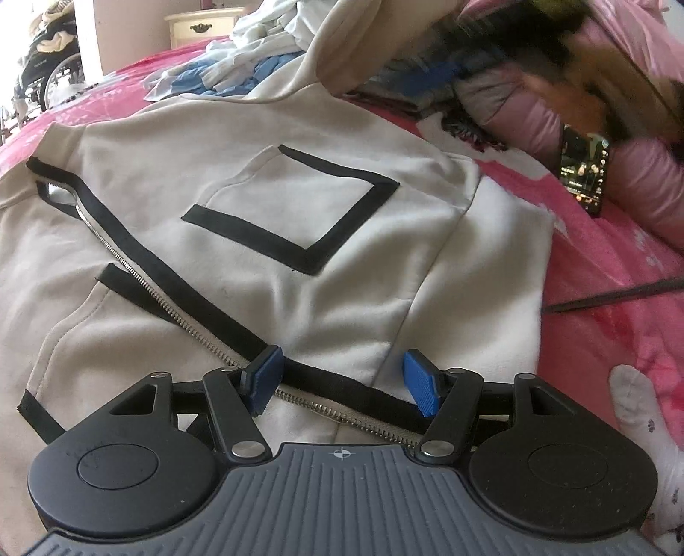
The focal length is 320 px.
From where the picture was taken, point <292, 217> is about twenty-one centimetres away.
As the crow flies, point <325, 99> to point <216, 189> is fourteen centimetres.
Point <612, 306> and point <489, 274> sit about sixteen centimetres from each other.
